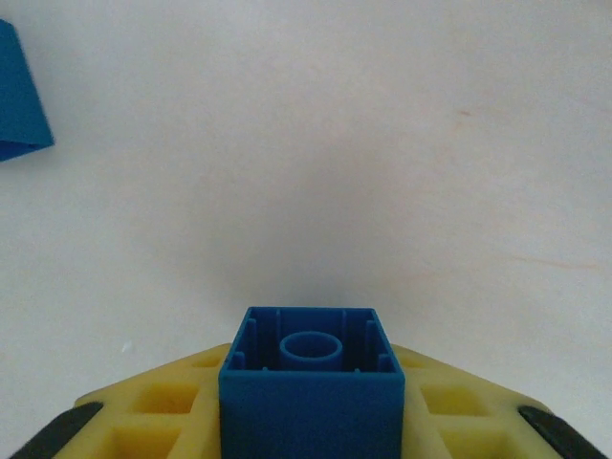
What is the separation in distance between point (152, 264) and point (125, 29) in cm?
7.3

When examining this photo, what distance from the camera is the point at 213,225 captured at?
12.0 centimetres

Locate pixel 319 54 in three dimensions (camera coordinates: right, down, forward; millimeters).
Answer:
(5, -52, 110)

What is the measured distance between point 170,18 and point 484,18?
9.1cm

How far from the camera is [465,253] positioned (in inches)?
4.49

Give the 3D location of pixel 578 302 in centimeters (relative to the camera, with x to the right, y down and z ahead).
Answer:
(8.3, 2.2, 11.3)

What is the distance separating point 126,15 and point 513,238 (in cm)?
13.5

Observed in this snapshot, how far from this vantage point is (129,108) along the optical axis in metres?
0.12

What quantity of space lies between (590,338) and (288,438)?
105 mm

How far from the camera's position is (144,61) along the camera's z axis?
115 mm

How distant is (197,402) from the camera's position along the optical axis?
2.59 inches

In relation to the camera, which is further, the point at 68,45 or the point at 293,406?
the point at 68,45

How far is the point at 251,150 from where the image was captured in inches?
4.54

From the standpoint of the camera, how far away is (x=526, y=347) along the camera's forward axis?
116 mm

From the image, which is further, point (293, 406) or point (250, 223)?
point (250, 223)

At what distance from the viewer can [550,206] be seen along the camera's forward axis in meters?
0.11

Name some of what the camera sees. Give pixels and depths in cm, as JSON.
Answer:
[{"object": "blue lego", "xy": [313, 382], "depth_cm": 6.1}]

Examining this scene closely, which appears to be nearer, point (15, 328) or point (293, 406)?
point (293, 406)
